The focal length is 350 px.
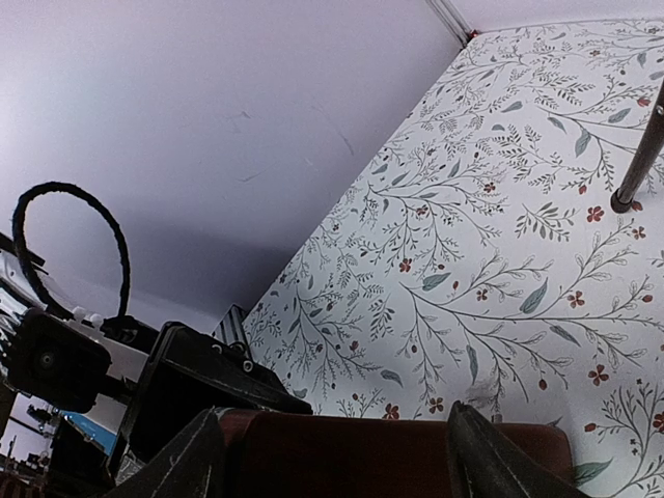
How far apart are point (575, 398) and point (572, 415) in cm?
1.2

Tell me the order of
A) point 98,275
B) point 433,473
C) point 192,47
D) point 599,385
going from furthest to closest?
point 98,275
point 192,47
point 599,385
point 433,473

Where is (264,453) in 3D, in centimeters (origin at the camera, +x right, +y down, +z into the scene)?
(-2.0, 6.0, 9.0)

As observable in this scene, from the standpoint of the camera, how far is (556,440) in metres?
0.161

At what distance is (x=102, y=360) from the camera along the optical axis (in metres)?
0.133

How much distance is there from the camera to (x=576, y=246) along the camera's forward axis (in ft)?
0.803

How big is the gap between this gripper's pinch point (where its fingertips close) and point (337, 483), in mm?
23

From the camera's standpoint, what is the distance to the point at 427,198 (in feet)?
1.383

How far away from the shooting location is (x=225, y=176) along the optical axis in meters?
0.580

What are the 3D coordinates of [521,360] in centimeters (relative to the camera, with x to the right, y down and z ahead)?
(14.2, 8.6, 23.3)

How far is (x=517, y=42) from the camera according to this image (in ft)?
1.484

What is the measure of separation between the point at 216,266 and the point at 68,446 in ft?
11.429

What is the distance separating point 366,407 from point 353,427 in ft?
0.753

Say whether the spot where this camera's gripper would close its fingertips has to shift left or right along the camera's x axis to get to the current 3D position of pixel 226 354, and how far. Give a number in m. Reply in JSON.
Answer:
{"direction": "left", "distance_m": 0.055}

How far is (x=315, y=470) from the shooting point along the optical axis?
3.74 inches

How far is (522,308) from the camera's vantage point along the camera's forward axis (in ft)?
0.840

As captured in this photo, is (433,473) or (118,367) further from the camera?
(118,367)

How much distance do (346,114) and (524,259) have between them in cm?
44.8

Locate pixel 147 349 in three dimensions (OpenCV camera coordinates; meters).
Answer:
(-0.155, 0.085, 0.260)

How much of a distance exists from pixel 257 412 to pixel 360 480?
1.64 inches

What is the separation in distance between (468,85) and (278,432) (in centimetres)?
55.2

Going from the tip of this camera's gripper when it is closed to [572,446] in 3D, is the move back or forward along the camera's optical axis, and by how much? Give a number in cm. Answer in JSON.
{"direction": "forward", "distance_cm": 7.6}

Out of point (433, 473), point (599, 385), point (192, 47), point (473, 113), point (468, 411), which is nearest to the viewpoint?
point (468, 411)

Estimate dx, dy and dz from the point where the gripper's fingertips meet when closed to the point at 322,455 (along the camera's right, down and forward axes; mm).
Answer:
(-5, 13, 5)

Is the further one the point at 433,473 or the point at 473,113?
the point at 473,113

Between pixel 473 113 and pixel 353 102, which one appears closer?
pixel 473 113

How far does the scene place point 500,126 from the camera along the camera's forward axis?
38.8 cm
